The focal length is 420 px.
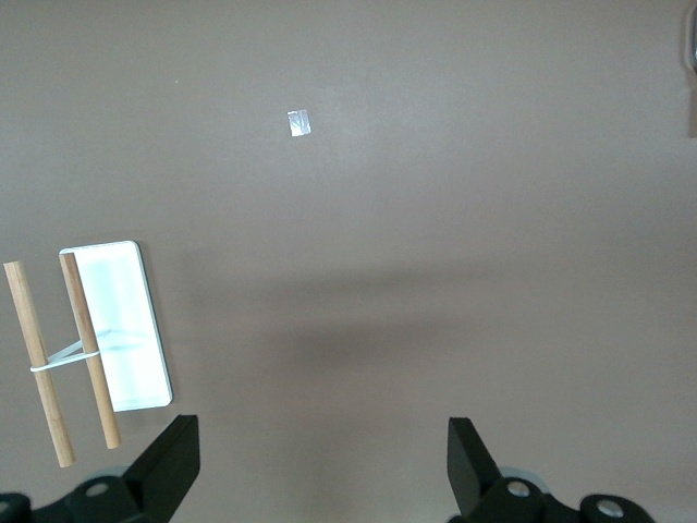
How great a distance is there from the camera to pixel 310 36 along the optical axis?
0.520m

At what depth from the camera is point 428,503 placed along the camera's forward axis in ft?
2.101

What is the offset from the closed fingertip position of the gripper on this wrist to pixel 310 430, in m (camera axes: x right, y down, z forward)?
(-0.050, 0.180, 0.455)

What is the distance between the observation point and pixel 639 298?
0.578 m

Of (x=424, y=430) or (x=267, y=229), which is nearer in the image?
(x=267, y=229)

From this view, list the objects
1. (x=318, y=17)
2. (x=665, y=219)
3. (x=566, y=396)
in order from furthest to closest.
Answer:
(x=566, y=396) > (x=665, y=219) > (x=318, y=17)

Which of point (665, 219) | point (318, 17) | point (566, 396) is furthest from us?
point (566, 396)

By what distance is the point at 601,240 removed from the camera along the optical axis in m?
0.564

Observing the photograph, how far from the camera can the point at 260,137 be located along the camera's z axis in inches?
21.36

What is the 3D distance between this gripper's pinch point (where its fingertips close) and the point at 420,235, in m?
0.426

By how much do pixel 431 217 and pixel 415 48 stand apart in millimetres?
211

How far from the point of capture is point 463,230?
56.3 centimetres

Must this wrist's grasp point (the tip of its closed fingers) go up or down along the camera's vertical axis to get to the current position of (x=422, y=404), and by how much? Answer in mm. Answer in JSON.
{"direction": "down", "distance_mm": 138}

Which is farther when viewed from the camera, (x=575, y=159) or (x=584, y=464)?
(x=584, y=464)

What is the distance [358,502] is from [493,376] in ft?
0.929

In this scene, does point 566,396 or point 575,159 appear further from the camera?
point 566,396

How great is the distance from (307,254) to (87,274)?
301mm

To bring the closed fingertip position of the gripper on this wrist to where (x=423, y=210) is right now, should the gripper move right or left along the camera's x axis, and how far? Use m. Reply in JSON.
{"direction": "right", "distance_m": 0.104}

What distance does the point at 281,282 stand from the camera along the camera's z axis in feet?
1.896

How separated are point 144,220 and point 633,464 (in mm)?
787

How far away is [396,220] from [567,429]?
1.312 feet

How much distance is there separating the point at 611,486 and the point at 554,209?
0.433 m

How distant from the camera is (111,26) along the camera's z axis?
1.702ft

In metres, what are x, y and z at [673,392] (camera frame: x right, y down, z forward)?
(0.464, 0.182, 0.603)

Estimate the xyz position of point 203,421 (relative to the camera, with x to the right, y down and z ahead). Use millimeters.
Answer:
(-219, 228, 617)

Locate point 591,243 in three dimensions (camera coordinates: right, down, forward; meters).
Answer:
(0.323, -0.030, 0.564)

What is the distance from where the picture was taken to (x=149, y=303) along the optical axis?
1.901 feet
